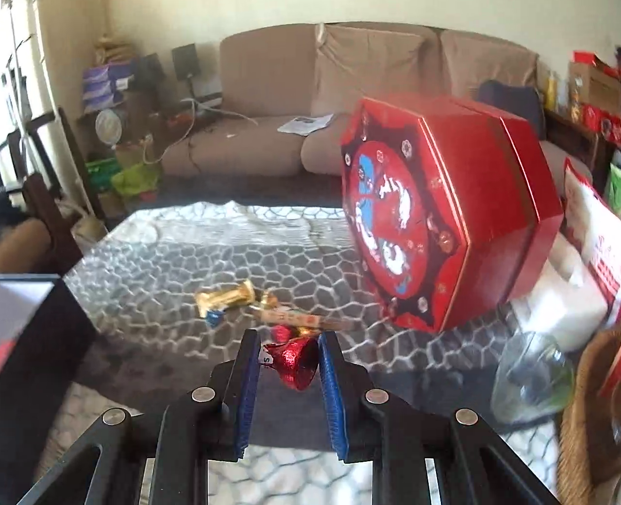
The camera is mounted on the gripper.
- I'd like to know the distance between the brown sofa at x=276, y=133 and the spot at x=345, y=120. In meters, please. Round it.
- Close to 0.29m.
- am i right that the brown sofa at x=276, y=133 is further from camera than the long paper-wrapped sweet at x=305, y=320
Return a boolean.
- True
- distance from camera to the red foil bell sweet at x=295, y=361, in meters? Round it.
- Around 0.12m.
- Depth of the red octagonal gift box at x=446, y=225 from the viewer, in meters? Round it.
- About 0.22m.
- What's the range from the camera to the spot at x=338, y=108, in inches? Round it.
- Close to 51in.
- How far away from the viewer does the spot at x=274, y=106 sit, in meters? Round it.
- Looks like 1.41m.
